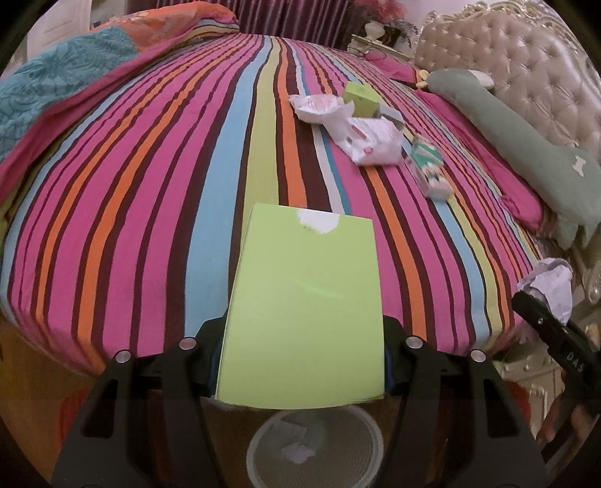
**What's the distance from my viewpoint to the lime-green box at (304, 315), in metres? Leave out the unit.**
0.077

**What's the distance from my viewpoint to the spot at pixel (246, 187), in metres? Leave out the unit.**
0.199

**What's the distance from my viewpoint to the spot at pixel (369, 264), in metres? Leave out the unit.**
0.090

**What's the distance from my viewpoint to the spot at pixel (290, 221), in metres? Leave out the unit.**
0.097

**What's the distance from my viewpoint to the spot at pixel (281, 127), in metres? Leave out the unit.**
0.272

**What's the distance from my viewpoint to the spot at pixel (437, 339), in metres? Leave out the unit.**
0.168

